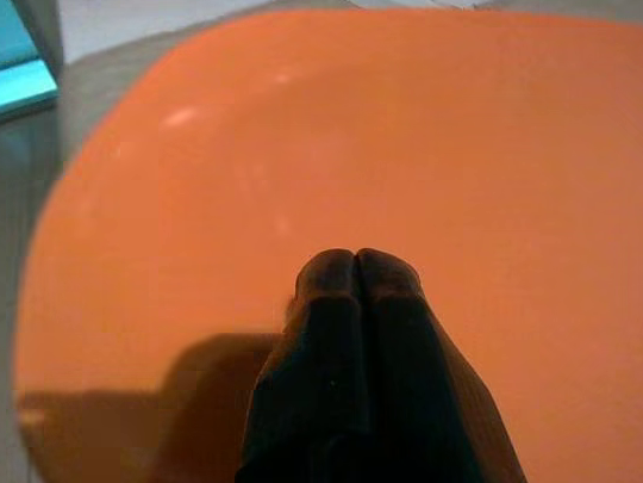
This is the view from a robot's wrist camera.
Operator: Distance of the point at (305, 286) relative to the point at (156, 354) (cm)? Round it. Format: JSON
Robot: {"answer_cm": 5}
Operator: What distance separates the point at (305, 286) from the camera (cm)? Round it. Format: JSON
Robot: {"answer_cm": 9}
Operator: I want to know how far the point at (156, 354) is from the camera. Measure in cm. Round it. Format: JSON
Robot: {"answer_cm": 12}
Operator: Tell me the distance between the camera and the point at (193, 14). Measure in cm. Round it. Format: JSON
Robot: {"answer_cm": 34}
